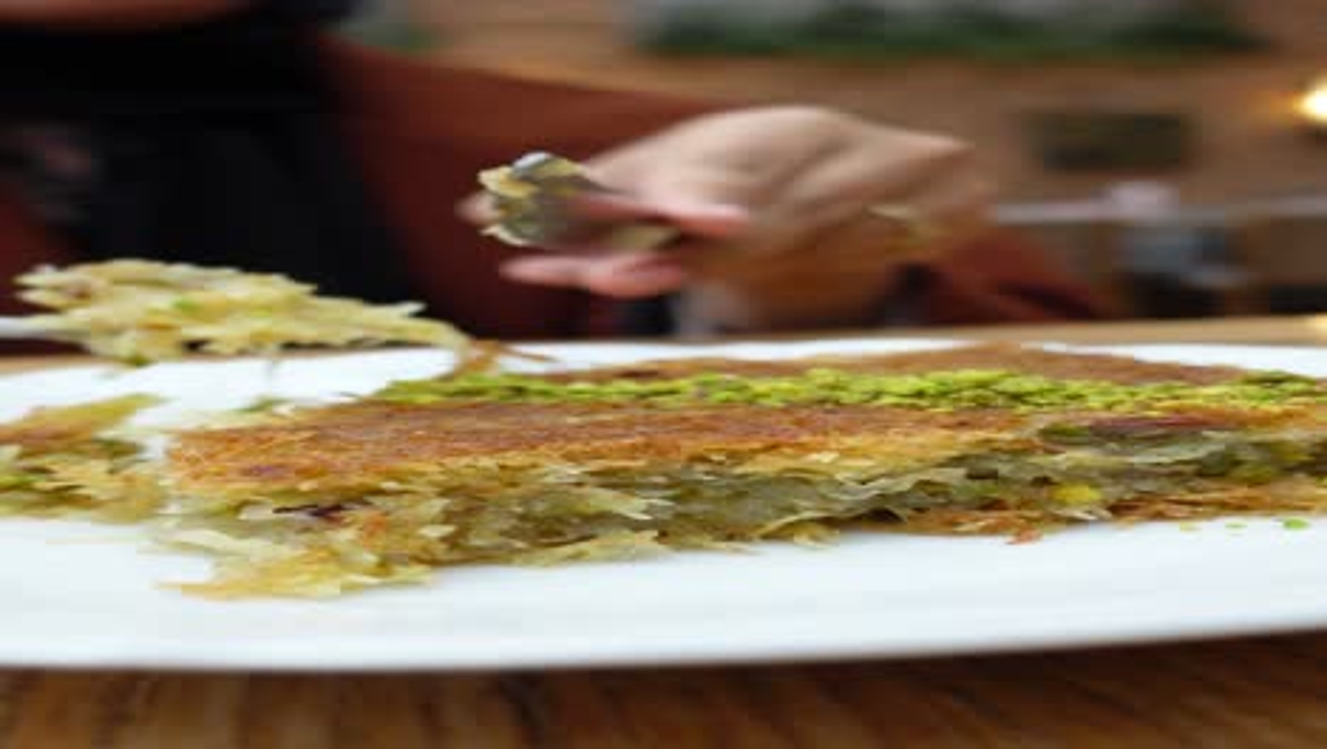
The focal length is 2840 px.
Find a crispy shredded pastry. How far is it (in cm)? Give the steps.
Position in the image: (205, 313)
Edges: (24, 296), (460, 336)
Apparent span = √((460 - 24)² + (336 - 296)²) = 438 px
Actual span ≈ 5.0 cm
Depth = focal length × actual span / apparent span = 2840 × 5.0 / 438 = 32.4 cm
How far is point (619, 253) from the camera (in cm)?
35.8
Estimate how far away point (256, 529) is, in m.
0.266
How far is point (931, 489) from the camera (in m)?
0.275
